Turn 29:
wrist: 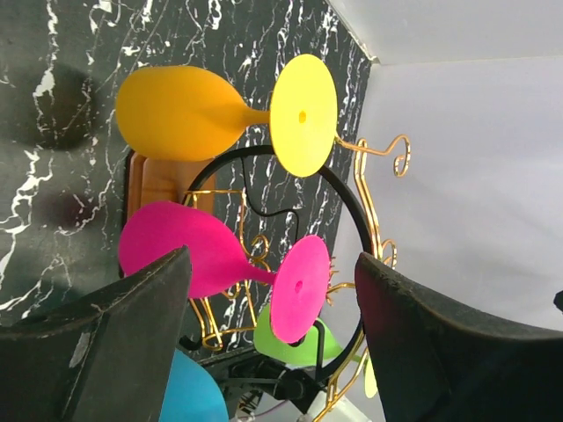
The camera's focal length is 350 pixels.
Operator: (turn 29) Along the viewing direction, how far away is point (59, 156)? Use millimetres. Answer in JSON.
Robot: {"estimate_mm": 344}
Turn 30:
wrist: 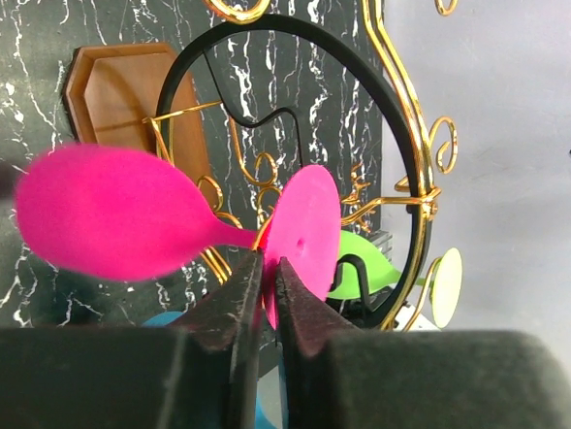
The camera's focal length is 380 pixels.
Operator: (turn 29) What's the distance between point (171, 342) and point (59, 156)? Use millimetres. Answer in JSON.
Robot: {"estimate_mm": 303}
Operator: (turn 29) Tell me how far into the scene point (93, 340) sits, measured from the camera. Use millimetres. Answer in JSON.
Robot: {"estimate_mm": 71}
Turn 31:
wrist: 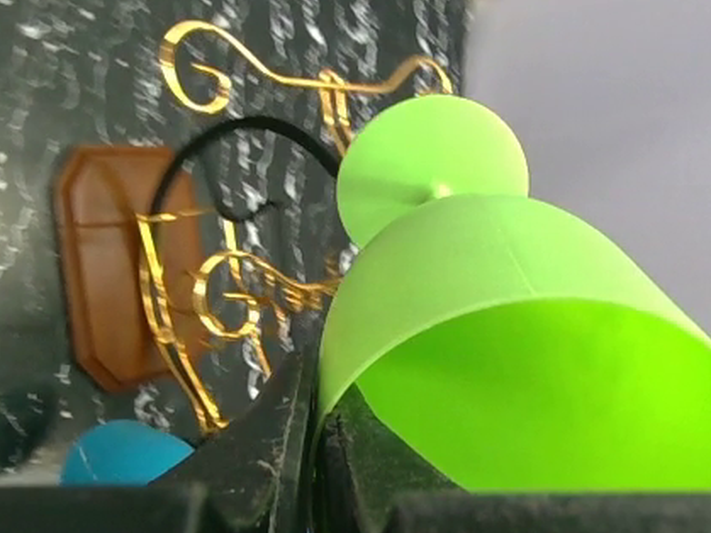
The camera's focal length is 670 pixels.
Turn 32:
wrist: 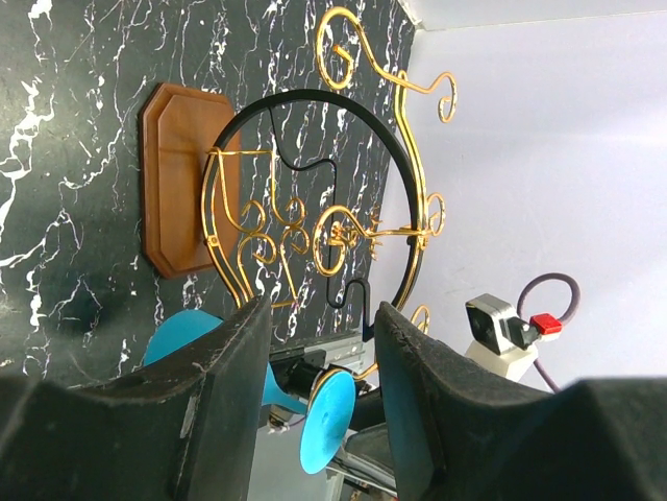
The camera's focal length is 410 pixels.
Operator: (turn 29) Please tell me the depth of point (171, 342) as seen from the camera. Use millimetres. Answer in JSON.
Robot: {"estimate_mm": 124}
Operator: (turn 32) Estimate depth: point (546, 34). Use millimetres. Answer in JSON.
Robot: {"estimate_mm": 833}
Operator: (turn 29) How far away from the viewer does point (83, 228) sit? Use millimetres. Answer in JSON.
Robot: {"estimate_mm": 375}
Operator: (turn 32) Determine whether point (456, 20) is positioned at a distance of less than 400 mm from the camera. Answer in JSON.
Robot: {"estimate": false}
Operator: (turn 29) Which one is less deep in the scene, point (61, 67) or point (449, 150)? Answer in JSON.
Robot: {"estimate": "point (61, 67)"}
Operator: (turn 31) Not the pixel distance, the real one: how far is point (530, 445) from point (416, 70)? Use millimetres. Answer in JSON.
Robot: {"estimate_mm": 838}
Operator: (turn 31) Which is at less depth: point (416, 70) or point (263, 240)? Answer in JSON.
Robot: {"estimate": "point (263, 240)"}
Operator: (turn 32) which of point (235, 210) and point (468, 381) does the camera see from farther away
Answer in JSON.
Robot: {"estimate": "point (235, 210)"}
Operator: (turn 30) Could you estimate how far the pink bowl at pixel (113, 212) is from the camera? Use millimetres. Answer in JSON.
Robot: {"estimate_mm": 178}
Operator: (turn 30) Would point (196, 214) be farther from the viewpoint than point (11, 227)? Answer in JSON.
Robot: {"estimate": false}
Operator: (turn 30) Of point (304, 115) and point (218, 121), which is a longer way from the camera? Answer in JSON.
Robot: {"estimate": "point (304, 115)"}
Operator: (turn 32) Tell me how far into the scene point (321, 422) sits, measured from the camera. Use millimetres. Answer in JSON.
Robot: {"estimate_mm": 286}
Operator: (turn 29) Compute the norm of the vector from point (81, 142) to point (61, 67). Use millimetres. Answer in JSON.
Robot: {"estimate_mm": 74}
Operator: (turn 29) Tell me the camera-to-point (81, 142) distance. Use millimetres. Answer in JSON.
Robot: {"estimate_mm": 358}
